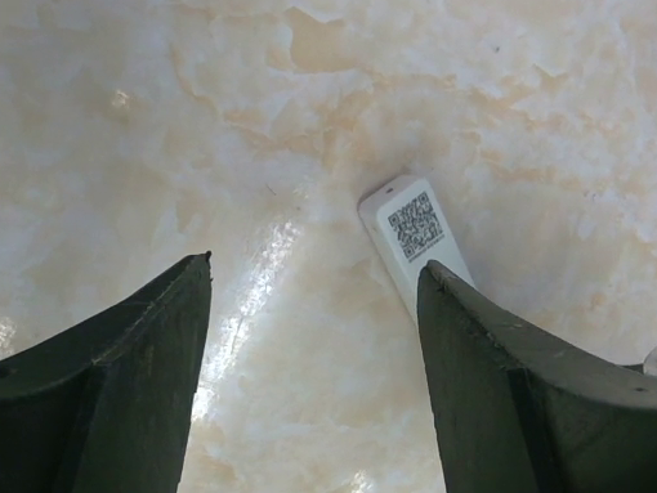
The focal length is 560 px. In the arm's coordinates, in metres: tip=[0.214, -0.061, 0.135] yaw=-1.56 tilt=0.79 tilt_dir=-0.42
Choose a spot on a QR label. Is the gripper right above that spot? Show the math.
QR label: at (415, 222)
Spot straight below the gripper: (205, 202)
Offset right in the picture ~ 0.107 m
Offset up in the picture ~ -0.014 m
Picture right, in the arm's axes = (cos(yaw), sin(yaw)) = (cos(-1.56), sin(-1.56)) = (0.011, -1.000)
Picture up, in the arm's axes = (-sin(yaw), cos(yaw)) = (1.000, 0.011)
Move = offset right * picture right + offset up * picture up = 0.107 * (0.011, -1.000) + (-0.014) * (1.000, 0.011) = (-0.013, -0.107) m
New position = tip + move = (0.214, -0.061) + (-0.013, -0.107) = (0.201, -0.168) m
Length of the move = sqrt((-0.013)**2 + (-0.107)**2) = 0.108 m
Lined up (within 0.02 m)? 0.108 >= 0.02, so no
